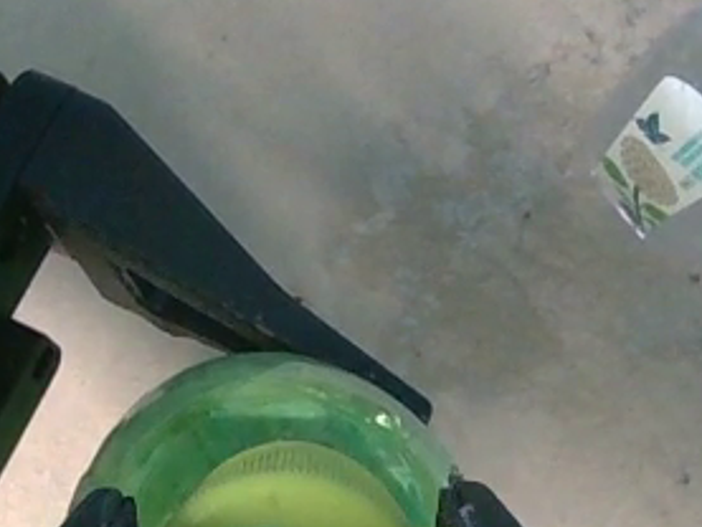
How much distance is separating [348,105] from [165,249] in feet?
0.64

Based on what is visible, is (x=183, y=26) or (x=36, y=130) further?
(x=183, y=26)

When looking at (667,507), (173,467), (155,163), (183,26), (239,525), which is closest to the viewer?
(239,525)

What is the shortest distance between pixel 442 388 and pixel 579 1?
0.15 metres

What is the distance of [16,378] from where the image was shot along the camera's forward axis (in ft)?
0.63

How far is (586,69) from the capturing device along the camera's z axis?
0.35 metres

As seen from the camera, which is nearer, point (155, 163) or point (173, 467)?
point (173, 467)

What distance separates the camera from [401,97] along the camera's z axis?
1.136 ft

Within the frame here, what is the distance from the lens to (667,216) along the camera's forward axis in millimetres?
305

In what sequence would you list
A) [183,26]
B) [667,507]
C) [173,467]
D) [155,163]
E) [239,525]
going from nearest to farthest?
[239,525], [173,467], [155,163], [667,507], [183,26]

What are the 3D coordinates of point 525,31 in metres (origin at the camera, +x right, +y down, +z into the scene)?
(0.062, -0.083, 0.356)

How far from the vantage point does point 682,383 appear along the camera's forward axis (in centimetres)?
33.0

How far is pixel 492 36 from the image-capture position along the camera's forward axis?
0.35 metres

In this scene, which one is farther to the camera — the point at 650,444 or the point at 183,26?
the point at 183,26

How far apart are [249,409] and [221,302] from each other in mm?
27

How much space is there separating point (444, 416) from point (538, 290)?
5.2 cm

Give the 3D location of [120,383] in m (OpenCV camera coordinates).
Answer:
(-0.074, 0.038, 0.317)

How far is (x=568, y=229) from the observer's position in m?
0.34

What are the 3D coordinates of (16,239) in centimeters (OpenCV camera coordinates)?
(-5.7, -0.4, 16.4)

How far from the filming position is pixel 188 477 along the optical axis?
13.5 centimetres

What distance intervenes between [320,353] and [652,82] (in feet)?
0.50

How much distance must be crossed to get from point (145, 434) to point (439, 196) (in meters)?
0.21

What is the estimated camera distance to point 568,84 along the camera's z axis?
0.35 metres
